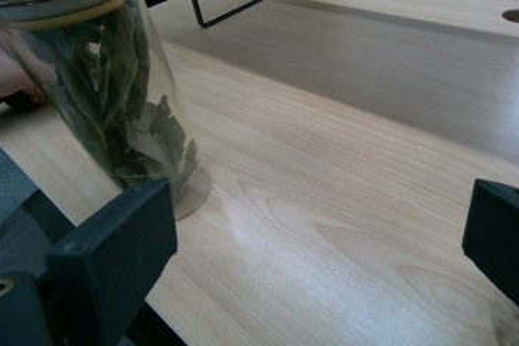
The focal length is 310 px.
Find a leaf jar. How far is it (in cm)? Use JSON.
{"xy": [84, 45], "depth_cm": 13.7}
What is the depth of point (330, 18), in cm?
45.2
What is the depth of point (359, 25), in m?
0.42
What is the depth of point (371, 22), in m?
0.43
